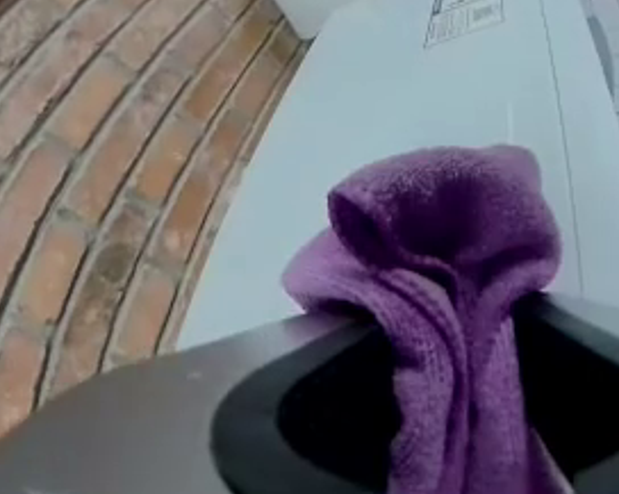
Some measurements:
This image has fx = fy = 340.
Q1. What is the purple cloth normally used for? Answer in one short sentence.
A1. It is normally used for wiping or drying things.

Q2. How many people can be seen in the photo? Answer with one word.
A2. Zero

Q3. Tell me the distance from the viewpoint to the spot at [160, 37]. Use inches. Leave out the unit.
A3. 17.2

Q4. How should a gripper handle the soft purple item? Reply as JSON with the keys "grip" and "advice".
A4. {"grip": "gentle pinch", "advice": "Pinch a fold of the fabric and lift it slowly so it does not slip."}

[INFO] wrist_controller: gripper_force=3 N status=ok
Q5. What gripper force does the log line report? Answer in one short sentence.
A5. The log line reports a gripper force of 3 N.

